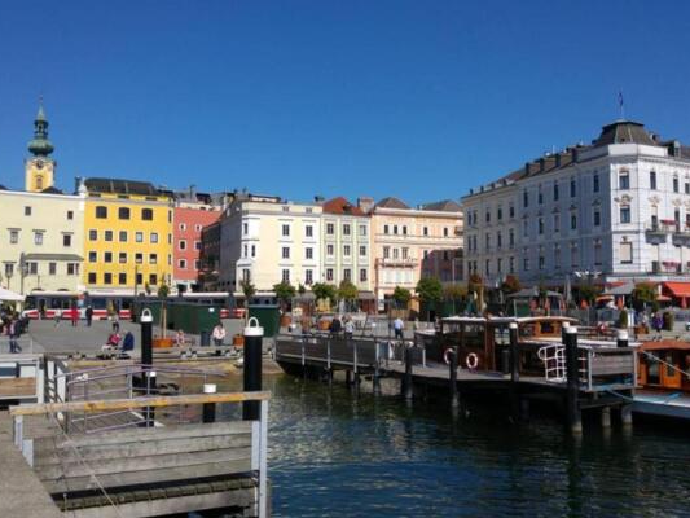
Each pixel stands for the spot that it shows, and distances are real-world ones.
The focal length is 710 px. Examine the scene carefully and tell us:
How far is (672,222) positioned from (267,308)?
3876 centimetres

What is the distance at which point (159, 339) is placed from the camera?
36.0 metres

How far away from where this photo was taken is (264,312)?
4227 centimetres

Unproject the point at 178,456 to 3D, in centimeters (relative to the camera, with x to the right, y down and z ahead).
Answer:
(-210, 249, 885)

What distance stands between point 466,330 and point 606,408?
20.2 ft

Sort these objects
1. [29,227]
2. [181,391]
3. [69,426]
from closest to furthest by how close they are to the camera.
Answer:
[69,426] < [181,391] < [29,227]

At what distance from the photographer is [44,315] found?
2448 inches

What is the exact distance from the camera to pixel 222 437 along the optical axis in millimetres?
9169

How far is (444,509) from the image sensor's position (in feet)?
42.0

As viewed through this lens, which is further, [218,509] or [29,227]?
[29,227]

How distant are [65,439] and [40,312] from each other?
193ft

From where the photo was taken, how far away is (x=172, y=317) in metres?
48.2

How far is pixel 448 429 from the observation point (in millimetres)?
19976

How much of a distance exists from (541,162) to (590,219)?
11.2 metres

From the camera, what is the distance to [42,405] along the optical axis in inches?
324

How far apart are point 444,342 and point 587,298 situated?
3585 centimetres

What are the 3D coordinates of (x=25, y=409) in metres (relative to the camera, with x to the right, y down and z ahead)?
(-3.70, 1.75, 8.11)

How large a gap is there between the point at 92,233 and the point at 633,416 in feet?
229

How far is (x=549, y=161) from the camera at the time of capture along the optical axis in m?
71.4

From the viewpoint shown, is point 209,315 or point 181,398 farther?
point 209,315

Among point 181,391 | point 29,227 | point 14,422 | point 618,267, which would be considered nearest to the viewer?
point 14,422

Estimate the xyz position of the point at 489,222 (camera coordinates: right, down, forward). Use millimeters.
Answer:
(16042, -4082, 78418)

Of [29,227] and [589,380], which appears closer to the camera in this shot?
[589,380]
